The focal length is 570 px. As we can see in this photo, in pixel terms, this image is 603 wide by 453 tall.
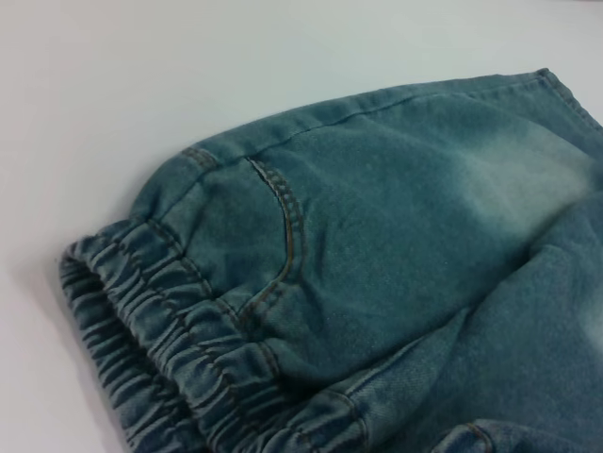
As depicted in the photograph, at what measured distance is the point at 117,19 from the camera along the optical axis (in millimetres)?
318

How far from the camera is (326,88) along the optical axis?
0.370 m

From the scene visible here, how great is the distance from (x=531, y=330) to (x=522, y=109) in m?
0.248

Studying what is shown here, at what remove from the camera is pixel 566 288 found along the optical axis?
12.73 inches

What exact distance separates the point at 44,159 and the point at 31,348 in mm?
85

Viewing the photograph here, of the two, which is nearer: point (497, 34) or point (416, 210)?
point (416, 210)

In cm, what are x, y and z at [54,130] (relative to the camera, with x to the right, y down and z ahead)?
(-10.8, -4.4, 26.1)

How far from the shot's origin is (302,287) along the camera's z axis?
0.850ft

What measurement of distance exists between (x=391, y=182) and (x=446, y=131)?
89 mm

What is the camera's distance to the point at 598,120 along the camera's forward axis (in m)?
0.547

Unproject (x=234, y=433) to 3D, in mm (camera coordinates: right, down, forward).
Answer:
(-22, 73, 207)

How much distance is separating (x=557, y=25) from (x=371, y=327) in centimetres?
54.6

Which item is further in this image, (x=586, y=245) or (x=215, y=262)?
(x=586, y=245)

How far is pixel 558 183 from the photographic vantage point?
1.383 ft

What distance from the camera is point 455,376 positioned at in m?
0.266

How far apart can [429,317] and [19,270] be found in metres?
0.185

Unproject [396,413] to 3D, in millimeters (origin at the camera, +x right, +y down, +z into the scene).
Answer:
(42, 76, 238)

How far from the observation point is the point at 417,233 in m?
0.317

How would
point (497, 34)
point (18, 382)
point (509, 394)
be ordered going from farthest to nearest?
point (497, 34), point (509, 394), point (18, 382)

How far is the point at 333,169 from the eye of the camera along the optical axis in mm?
313

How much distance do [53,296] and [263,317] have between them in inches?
3.23

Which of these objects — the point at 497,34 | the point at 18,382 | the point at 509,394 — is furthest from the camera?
the point at 497,34
